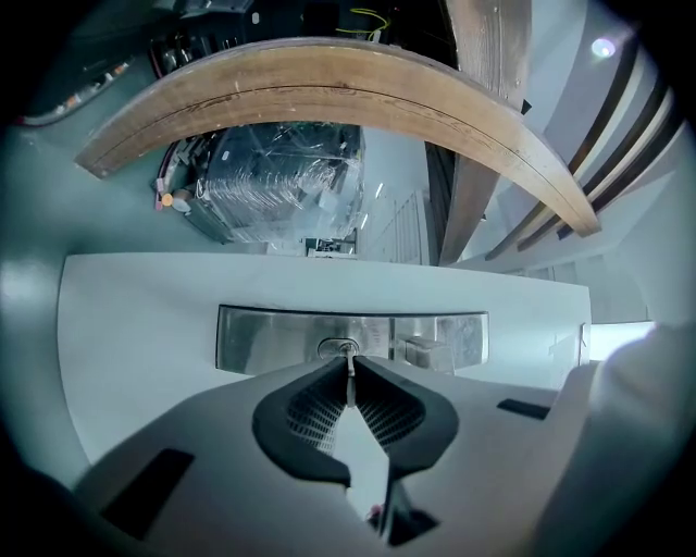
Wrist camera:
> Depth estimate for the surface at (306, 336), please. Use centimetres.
15.0
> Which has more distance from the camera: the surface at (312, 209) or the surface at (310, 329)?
surface at (312, 209)
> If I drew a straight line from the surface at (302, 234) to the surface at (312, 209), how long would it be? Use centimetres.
30.0
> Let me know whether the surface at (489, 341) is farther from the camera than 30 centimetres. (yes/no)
no
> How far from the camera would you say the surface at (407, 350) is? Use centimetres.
15.0
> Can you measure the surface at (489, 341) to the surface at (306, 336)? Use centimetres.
25.1
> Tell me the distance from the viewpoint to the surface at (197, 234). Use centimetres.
91.8
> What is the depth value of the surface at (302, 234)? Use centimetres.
103.2
